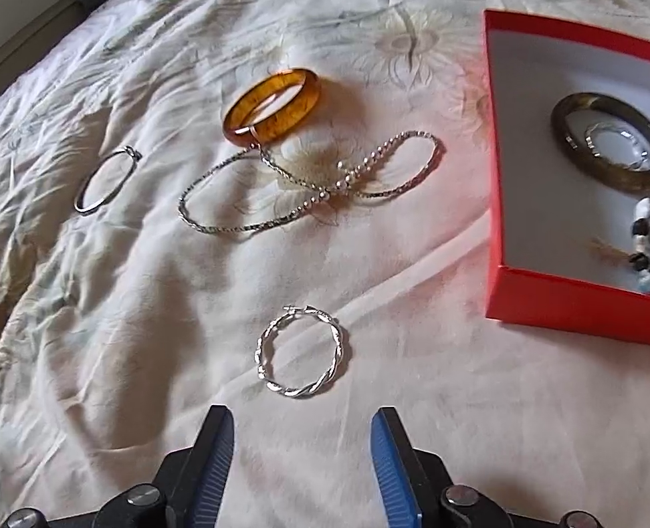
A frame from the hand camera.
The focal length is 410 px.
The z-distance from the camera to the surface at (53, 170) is 0.307 m.
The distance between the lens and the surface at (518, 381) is 0.138 m.
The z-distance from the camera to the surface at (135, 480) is 0.153 m.
